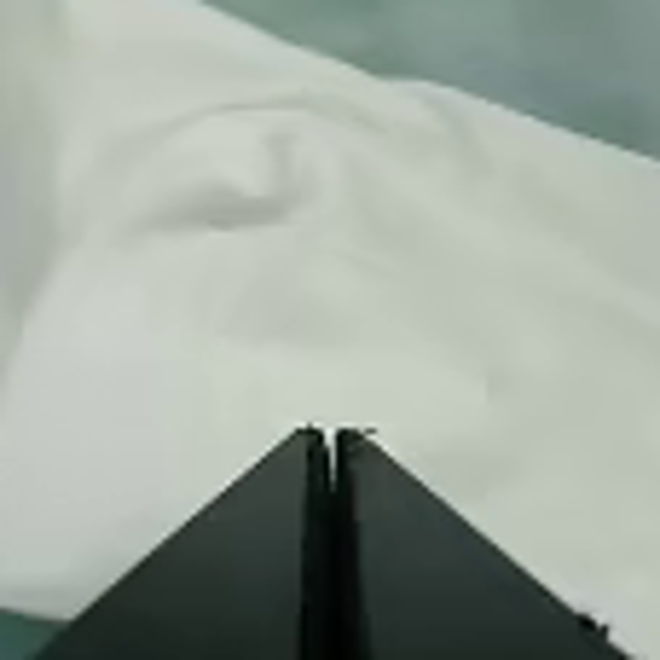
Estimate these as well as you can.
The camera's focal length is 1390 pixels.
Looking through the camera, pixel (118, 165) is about 15.2 inches away.
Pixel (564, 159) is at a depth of 17.0 inches.
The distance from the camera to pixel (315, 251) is 15.9 inches.
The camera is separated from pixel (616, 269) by 17.3 inches.
